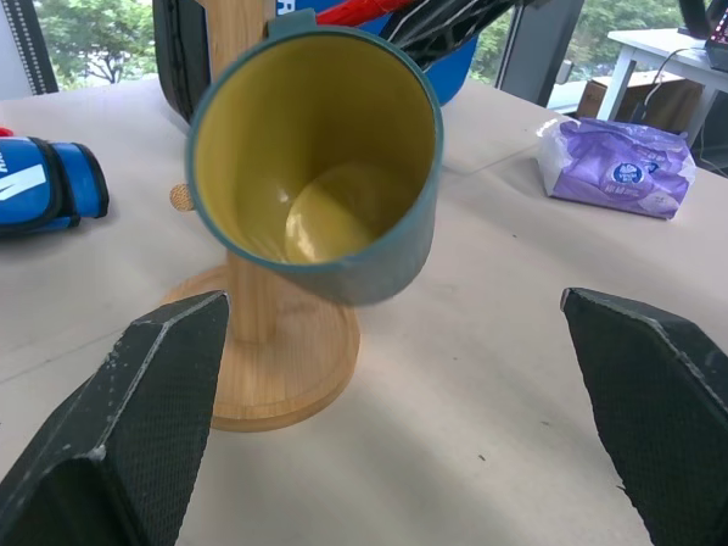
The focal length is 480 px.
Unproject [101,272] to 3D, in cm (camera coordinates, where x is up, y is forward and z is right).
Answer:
(0.0, 31.5, -17.5)

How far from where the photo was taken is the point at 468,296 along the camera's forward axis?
33.1 cm

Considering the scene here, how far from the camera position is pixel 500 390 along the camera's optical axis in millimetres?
269

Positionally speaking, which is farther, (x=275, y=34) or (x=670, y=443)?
(x=275, y=34)

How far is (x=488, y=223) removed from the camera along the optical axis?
0.413 metres

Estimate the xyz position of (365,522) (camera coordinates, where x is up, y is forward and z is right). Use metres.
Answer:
(-0.107, 0.204, 0.001)

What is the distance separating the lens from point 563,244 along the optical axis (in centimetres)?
39.7

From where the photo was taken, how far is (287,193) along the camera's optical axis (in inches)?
7.93

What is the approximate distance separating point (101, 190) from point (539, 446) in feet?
1.100

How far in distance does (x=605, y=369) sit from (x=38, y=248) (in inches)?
14.34

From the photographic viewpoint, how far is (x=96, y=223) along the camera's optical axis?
0.356 m

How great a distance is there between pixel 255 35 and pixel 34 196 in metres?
0.227

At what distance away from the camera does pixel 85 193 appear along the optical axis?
0.337 metres

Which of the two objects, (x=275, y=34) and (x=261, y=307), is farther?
(x=261, y=307)

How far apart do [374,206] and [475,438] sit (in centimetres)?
13.0

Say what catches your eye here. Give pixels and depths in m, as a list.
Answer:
- purple tissue pack (616, 166): 0.428 m

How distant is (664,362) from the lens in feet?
0.232

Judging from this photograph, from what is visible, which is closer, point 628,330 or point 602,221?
point 628,330
